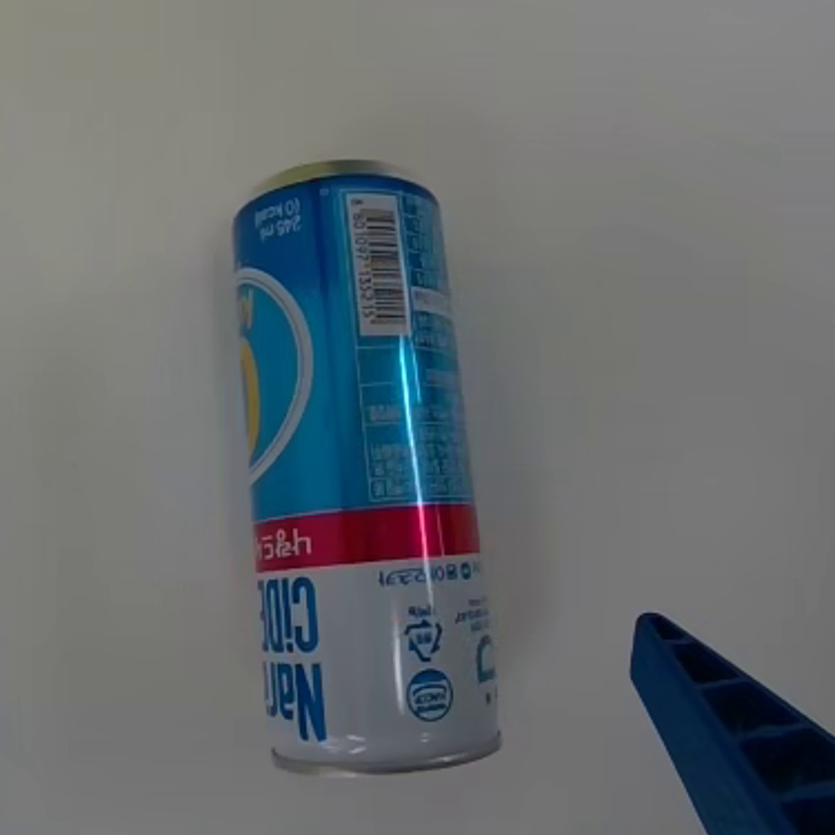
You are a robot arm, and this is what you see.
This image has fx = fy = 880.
how long the can is? Use centimetres.
Answer: 13.2 centimeters
how wide is the can, more than 8 centimeters? Answer yes or no.
Answer: no
The can is how far from the camera? Use centimetres.
Answer: 18.0 centimeters
